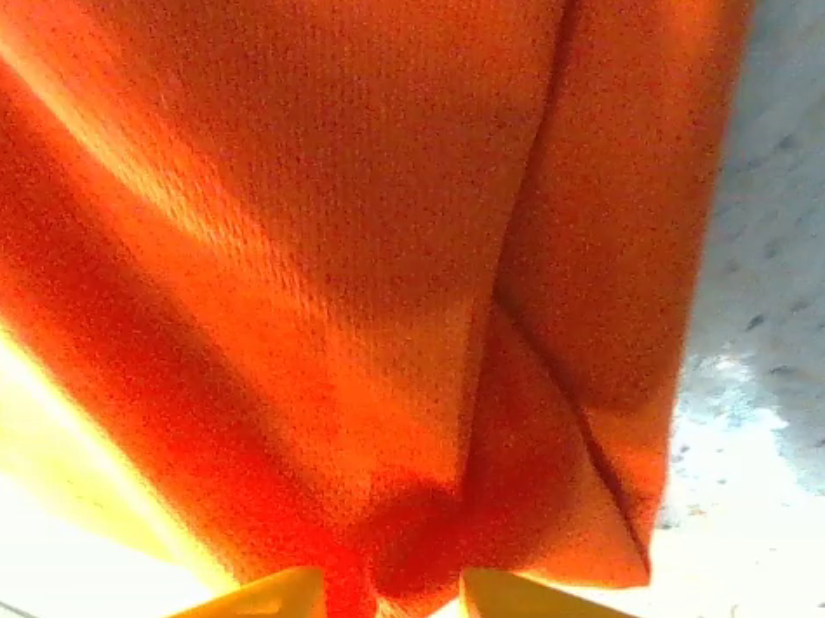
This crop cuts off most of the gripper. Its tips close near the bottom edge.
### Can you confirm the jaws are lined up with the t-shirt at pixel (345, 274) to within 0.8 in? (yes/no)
No

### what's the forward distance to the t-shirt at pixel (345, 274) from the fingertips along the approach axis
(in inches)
0.7 in

